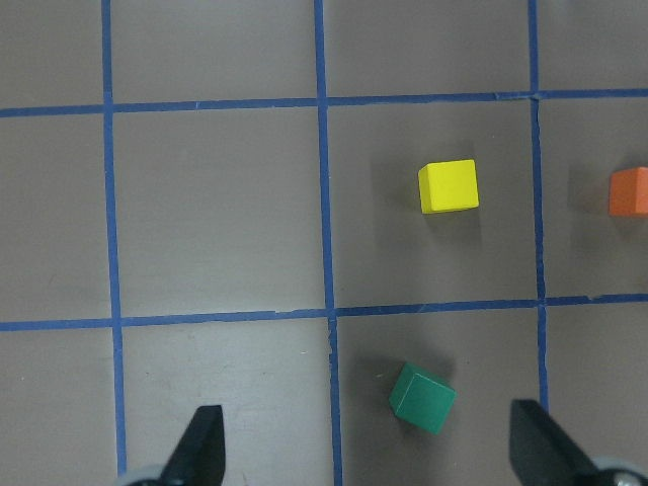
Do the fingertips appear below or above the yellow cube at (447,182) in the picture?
Below
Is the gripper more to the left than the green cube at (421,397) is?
Yes
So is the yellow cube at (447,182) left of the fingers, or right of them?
right
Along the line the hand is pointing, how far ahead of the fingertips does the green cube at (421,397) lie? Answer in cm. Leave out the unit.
30.8
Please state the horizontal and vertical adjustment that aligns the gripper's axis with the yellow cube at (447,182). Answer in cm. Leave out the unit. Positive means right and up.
[10.9, 8.4]
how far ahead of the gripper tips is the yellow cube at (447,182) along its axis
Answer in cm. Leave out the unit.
33.6
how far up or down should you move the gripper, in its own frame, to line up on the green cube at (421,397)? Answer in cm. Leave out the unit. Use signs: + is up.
-13.5
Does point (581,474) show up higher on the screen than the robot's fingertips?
No
